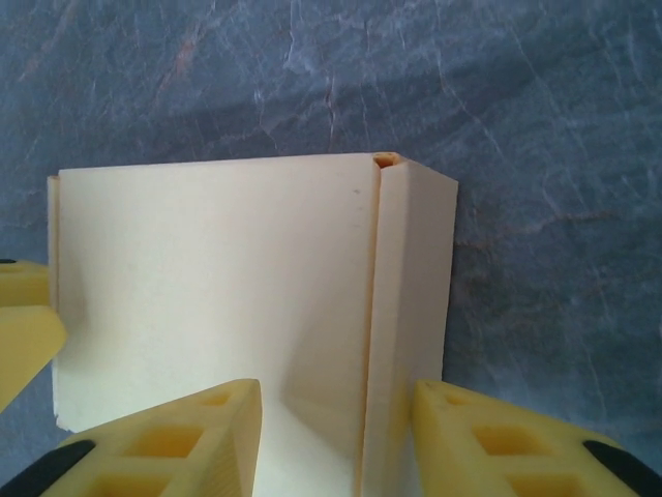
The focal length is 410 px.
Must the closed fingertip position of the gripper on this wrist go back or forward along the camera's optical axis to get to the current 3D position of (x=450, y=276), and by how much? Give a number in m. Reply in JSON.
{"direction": "forward", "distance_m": 0.023}

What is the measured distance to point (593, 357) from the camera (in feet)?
0.321

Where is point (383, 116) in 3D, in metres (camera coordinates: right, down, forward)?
(0.015, -0.040, 0.126)

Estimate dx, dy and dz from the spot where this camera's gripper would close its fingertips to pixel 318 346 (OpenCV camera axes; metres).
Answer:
(-0.004, -0.012, 0.001)

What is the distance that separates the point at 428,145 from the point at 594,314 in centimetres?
6.2

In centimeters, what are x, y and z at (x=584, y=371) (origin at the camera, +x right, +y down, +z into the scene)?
(6.2, 3.1, 9.9)

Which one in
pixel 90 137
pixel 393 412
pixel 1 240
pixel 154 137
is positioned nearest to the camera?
pixel 393 412

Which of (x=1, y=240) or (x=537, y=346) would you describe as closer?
(x=537, y=346)

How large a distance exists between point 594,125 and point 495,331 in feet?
0.187

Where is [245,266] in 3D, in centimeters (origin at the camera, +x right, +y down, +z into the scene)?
(-2.3, 0.6, 10.6)

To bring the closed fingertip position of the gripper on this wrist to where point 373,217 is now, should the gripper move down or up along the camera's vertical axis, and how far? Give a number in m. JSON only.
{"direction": "up", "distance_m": 0.041}

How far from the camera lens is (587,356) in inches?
3.88

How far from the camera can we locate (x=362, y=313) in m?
0.089

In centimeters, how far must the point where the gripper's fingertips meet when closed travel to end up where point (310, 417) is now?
0.9

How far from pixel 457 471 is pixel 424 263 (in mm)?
46

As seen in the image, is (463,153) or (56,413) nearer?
(463,153)

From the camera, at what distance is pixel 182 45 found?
0.588 ft

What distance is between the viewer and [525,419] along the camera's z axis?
0.071m

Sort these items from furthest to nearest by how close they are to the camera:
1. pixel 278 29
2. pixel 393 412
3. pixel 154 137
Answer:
1. pixel 154 137
2. pixel 278 29
3. pixel 393 412

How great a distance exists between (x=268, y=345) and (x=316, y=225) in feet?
0.110

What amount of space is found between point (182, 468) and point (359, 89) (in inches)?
4.48

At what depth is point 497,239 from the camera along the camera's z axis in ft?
0.358

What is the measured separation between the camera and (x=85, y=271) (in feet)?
0.488

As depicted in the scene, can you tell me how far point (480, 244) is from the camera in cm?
11.2

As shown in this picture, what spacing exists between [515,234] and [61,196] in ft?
0.536

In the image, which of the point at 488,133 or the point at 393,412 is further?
the point at 488,133

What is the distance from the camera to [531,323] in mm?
105
